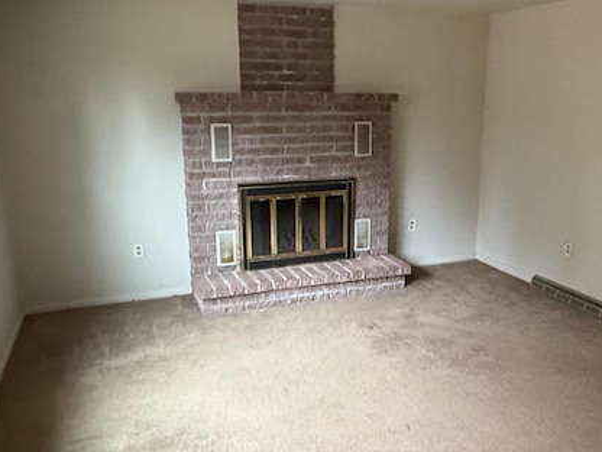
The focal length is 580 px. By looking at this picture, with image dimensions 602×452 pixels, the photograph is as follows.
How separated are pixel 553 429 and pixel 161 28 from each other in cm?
359

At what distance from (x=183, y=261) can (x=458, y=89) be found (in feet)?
9.16

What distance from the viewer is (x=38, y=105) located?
13.5 feet

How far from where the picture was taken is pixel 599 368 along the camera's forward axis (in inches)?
126

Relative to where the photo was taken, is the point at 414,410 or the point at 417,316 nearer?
the point at 414,410

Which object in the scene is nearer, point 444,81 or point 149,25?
point 149,25

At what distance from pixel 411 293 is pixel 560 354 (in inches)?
53.9

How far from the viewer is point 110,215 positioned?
14.4 feet

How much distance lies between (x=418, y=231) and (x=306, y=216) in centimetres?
119

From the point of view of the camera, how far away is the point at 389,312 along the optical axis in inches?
164

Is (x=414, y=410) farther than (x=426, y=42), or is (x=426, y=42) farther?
(x=426, y=42)

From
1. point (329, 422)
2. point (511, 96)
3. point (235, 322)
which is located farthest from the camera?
point (511, 96)

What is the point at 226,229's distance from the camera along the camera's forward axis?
4.51 meters

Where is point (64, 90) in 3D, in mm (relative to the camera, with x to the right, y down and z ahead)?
(-1623, -930, 4137)

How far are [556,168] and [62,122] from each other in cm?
367

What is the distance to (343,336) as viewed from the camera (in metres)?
3.75

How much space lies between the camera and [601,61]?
3911 millimetres

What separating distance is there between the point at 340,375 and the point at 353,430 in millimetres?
559

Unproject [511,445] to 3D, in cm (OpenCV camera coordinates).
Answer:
(94, 98, 251)

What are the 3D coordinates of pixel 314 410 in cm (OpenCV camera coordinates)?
(7, 92, 286)

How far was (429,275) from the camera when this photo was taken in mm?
4996

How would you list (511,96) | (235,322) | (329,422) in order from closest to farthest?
(329,422), (235,322), (511,96)

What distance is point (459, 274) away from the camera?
16.5ft
